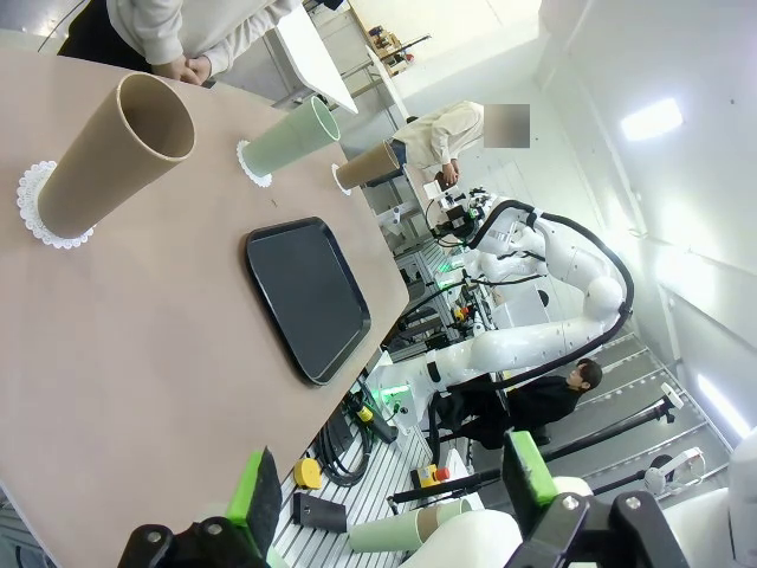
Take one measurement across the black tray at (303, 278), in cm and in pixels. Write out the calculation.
Actual span ≈ 26.1 cm
Edge pixels: (277, 225), (342, 361)
Span in the image = √((342 - 277)² + (361 - 225)²) = 151 px
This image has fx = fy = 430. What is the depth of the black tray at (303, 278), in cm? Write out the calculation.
Distance from the camera = focal length × actual span / span in the image = 430 × 26.1 / 151 = 74.3 cm
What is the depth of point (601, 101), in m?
3.46
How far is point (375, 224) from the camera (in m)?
1.27
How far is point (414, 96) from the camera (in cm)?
386.8
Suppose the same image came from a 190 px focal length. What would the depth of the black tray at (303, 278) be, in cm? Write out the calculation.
Distance from the camera = focal length × actual span / span in the image = 190 × 26.1 / 151 = 32.8 cm
